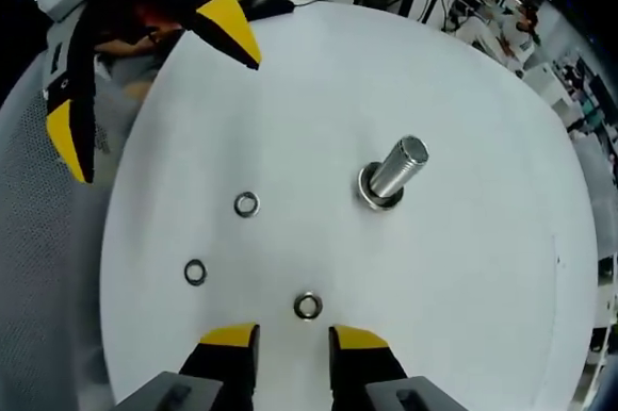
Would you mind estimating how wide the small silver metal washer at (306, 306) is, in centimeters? approximately 1.9 cm
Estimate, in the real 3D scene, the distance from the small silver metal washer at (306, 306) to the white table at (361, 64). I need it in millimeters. approximately 256 mm
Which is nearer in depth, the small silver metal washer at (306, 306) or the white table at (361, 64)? the small silver metal washer
